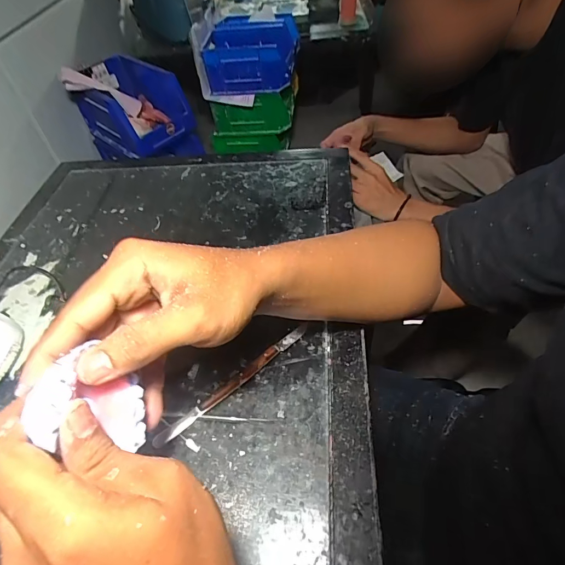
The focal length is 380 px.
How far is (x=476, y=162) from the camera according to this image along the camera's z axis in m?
0.932

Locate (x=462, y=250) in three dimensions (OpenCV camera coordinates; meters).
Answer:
(0.166, -0.029, 0.352)

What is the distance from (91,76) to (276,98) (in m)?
0.350

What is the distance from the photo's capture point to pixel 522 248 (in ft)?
1.015

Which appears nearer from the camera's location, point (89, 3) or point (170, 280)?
point (170, 280)

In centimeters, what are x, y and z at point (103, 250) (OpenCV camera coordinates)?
(-22.9, -4.1, 48.3)

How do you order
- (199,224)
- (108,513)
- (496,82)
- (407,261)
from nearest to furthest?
(108,513) → (407,261) → (199,224) → (496,82)

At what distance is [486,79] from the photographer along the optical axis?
674 mm

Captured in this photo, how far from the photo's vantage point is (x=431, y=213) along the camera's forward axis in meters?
0.715

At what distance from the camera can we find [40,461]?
0.153 meters

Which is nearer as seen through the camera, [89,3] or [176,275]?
[176,275]

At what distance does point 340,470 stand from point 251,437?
0.077m

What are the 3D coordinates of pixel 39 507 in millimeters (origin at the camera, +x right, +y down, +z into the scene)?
(-92, 85, 139)

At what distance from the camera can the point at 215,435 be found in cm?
32.1

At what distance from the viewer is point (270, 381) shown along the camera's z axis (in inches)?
13.79

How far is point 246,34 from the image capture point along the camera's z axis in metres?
0.720

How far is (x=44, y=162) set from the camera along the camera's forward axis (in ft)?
2.146

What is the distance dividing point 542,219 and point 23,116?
724mm

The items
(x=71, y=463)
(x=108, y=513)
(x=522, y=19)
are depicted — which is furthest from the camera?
(x=522, y=19)

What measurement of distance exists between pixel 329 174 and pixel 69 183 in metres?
0.409

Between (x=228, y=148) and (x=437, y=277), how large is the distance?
618 mm

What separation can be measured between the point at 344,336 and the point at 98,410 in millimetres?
237

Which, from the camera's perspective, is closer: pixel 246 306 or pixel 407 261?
pixel 246 306
